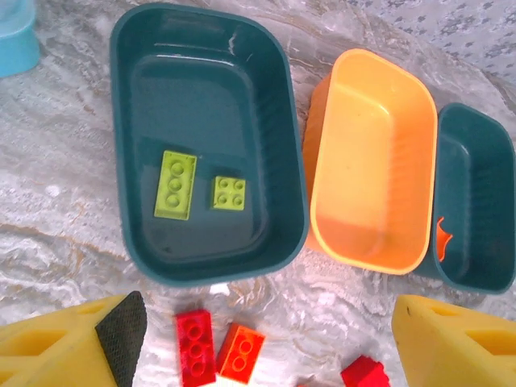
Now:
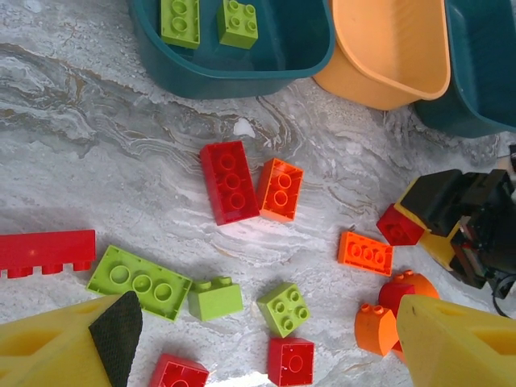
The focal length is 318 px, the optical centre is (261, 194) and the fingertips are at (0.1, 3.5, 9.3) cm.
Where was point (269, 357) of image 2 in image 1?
out of view
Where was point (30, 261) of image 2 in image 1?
out of view
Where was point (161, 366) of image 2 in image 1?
out of view
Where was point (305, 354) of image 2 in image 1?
out of view
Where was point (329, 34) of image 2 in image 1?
[302, 228]
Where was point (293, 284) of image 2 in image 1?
out of view
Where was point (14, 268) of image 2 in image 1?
out of view
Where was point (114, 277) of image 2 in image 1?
out of view
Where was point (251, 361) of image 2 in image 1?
out of view
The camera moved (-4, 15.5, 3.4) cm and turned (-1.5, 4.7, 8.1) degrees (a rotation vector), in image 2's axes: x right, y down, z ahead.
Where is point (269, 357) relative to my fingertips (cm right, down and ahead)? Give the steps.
Match in image 1: out of view, so can't triangulate
Depth ≈ 25.7 cm
Right of the camera ≈ 0.6 cm
Down from the camera ≈ 13.4 cm
From the fingertips = (right, down, depth) - fingertips = (0.6, 13.4, 25.7) - (0.1, 3.5, 9.3) = (0.5, 9.9, 16.4) cm
If I closed now, would that point be between the fingertips? no
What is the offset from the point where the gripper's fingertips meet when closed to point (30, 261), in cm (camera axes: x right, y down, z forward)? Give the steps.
Match in image 1: out of view, so can't triangulate
Depth ≈ 17.7 cm
Right of the camera ≈ -13.1 cm
Down from the camera ≈ 3.8 cm
From the fingertips = (right, down, depth) - fingertips = (-13.1, 3.8, 17.7) - (0.1, 3.5, 9.3) = (-13.2, 0.3, 8.4) cm
If I closed now, would that point be between the fingertips? no
